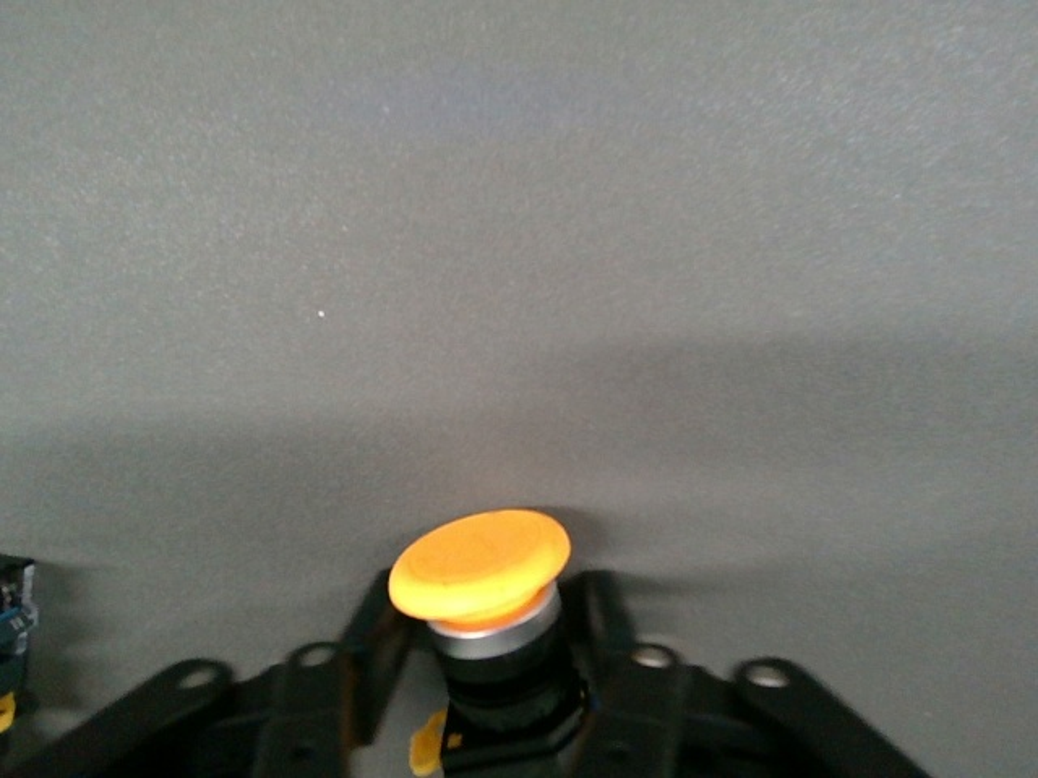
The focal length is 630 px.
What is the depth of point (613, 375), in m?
0.15
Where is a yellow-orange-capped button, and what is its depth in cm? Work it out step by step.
Pixel: (474, 574)
Endpoints: (389, 592), (569, 550)
Size in pixels = √((569 − 389)² + (592 − 550)²) = 185 px
Physical size ≈ 3.8 cm
Distance = focal length × physical size ÷ size in pixels = 630 × 3.8 ÷ 185 = 12.9 cm
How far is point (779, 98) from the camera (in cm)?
13.6
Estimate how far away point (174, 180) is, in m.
0.14
